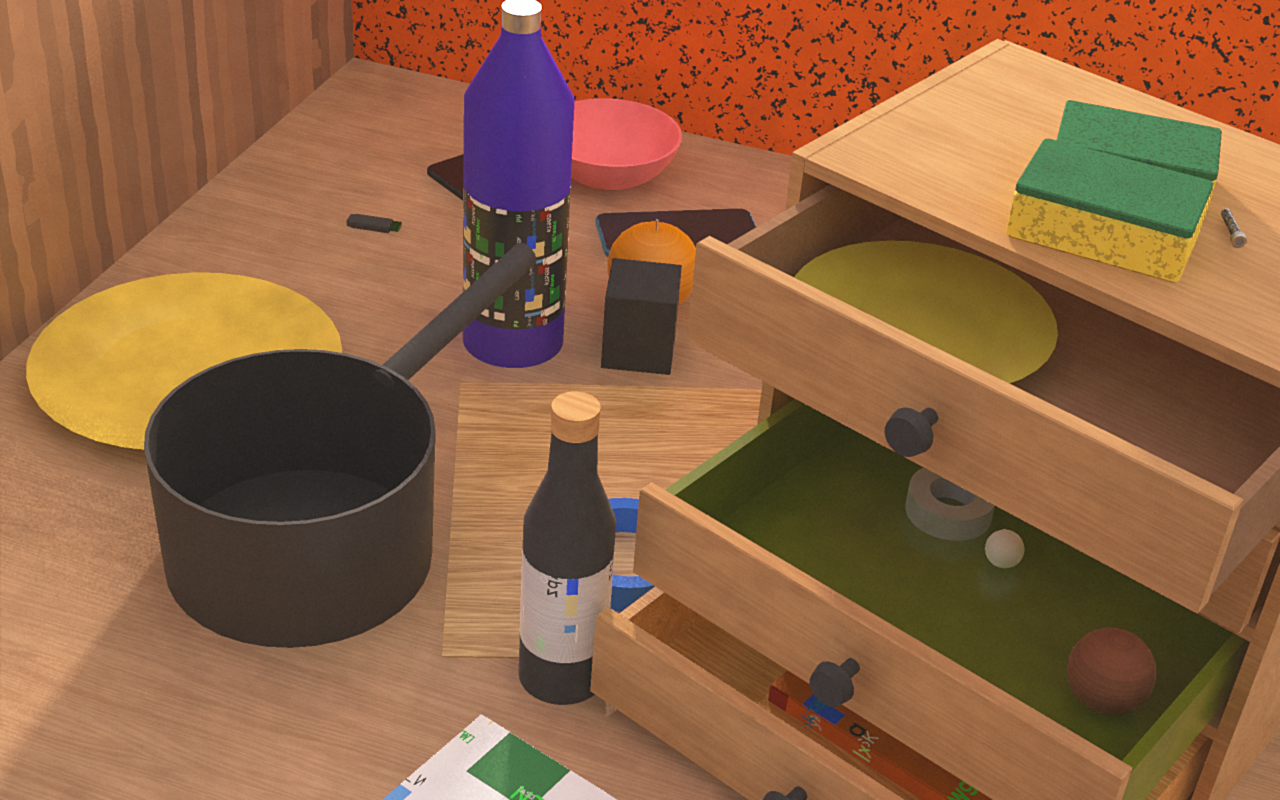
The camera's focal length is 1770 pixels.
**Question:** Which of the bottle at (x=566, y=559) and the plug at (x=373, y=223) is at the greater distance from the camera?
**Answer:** plug

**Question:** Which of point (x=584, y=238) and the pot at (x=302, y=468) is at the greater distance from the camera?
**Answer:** point (x=584, y=238)

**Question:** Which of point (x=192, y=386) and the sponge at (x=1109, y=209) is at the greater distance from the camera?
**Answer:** point (x=192, y=386)

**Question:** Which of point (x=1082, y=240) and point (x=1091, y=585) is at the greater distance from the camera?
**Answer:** point (x=1091, y=585)

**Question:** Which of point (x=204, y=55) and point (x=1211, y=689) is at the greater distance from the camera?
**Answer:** point (x=204, y=55)

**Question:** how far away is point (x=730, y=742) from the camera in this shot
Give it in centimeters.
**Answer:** 111.3

